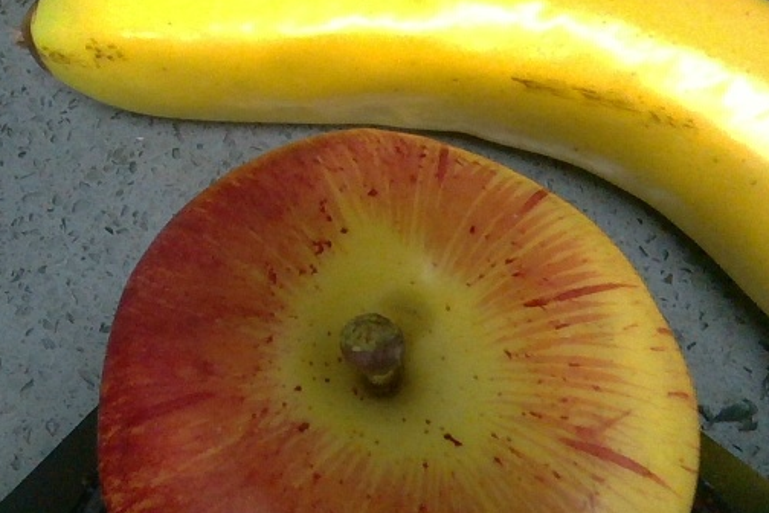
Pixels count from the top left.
### With depth held fixed, what translation aligns the gripper with the larger banana at 431,29?
A: right by 1.4 cm, down by 4.7 cm
B: right by 1.4 cm, up by 4.7 cm
B

### distance gripper fingertips→the apple at 398,380?
A: 2.0 cm
B: 6.3 cm
C: 1.1 cm
D: 3.6 cm
D

